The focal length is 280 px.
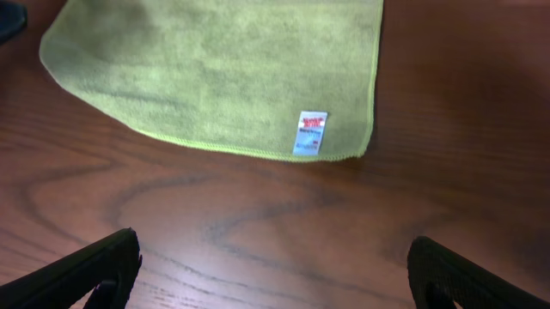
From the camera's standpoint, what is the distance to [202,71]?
0.814ft

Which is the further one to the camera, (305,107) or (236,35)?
(236,35)

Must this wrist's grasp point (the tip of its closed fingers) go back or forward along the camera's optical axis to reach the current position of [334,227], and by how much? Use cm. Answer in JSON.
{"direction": "forward", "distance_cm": 11.8}

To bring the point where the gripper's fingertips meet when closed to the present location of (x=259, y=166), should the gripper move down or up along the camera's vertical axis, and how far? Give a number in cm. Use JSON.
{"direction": "up", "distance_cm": 2.4}

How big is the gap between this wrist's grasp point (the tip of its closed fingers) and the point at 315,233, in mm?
127

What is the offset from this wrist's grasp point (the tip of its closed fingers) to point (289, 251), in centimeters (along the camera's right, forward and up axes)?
(1.3, 12.0, -4.0)

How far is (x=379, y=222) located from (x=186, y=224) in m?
0.153

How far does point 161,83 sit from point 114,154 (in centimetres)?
7.7

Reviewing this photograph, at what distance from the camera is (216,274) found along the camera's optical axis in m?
0.219

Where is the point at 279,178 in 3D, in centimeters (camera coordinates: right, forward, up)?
(0.6, 22.6, -2.1)

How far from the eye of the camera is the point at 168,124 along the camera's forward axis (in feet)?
0.783

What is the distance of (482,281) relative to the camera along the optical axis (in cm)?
6.4

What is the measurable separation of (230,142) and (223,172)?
26mm

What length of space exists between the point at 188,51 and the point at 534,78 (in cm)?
28.4

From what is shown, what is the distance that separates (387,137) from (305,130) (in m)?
0.065

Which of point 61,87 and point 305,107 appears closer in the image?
point 305,107

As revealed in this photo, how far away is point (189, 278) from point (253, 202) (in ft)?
0.257

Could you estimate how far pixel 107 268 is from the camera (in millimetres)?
77

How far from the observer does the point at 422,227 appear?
205 mm

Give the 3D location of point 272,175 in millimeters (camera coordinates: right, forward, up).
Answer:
(0, 227, -18)

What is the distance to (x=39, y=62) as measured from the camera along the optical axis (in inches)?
11.14

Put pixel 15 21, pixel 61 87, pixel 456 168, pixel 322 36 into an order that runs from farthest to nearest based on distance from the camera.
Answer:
1. pixel 61 87
2. pixel 322 36
3. pixel 456 168
4. pixel 15 21

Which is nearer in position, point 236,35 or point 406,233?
point 406,233

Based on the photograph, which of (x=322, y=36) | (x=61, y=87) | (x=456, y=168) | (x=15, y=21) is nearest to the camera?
(x=15, y=21)

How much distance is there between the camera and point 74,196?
248mm

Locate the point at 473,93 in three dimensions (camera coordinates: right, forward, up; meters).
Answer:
(0.158, 0.218, 0.048)

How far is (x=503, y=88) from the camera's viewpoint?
8.47 inches
